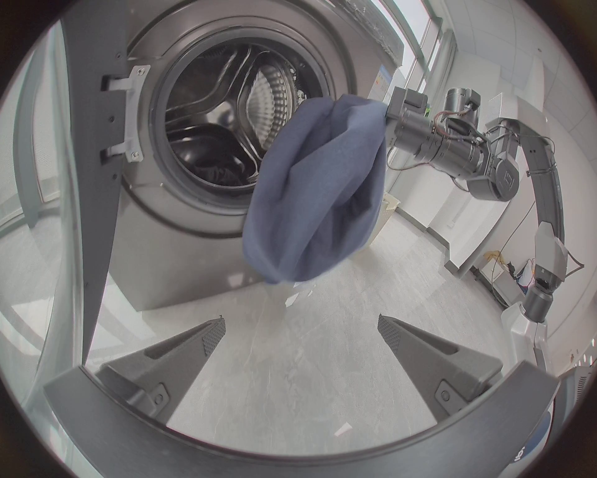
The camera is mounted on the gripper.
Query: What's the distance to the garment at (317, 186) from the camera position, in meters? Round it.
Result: 0.15 meters.
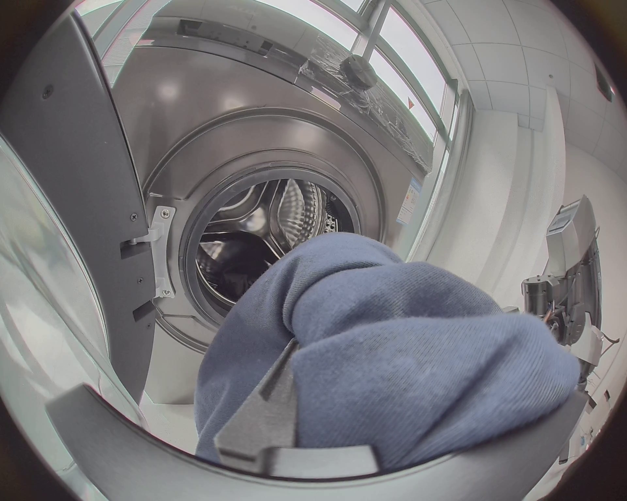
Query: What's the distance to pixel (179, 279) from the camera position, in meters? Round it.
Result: 0.19 meters.
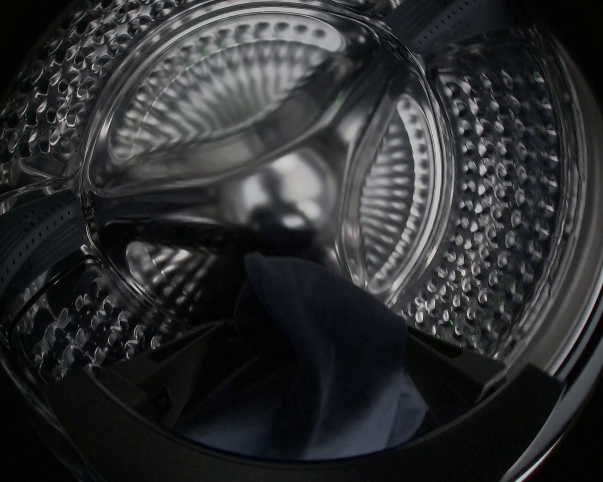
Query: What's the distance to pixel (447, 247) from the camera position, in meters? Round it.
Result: 0.20 meters.
